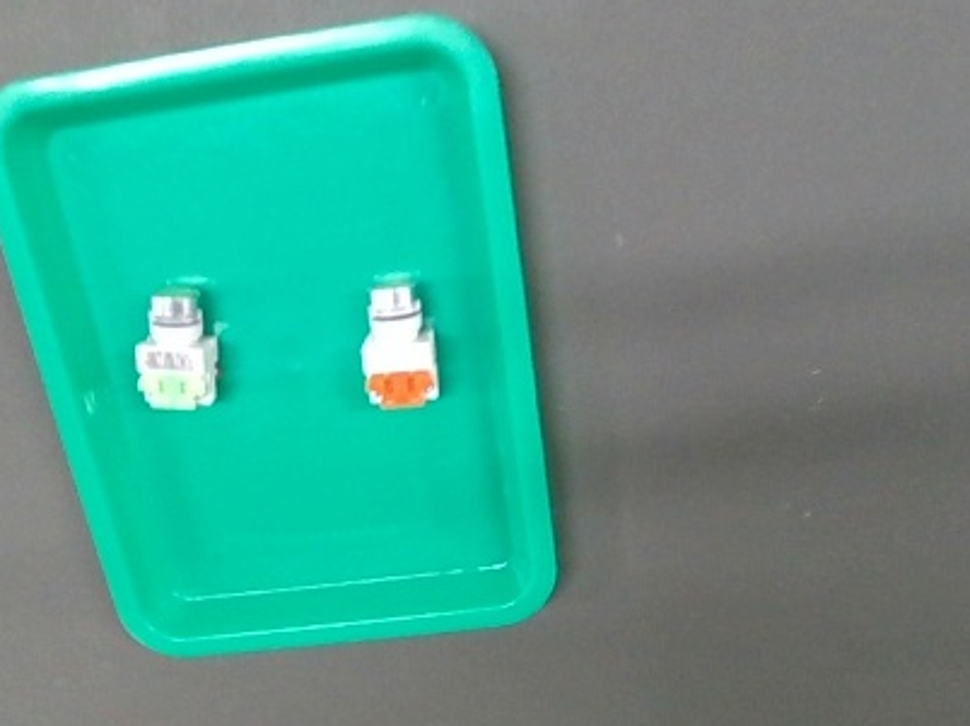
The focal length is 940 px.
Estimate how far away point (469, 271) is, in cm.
50.3
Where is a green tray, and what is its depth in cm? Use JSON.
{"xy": [276, 174], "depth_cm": 49.0}
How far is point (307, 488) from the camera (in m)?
0.557
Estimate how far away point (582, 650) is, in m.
0.589
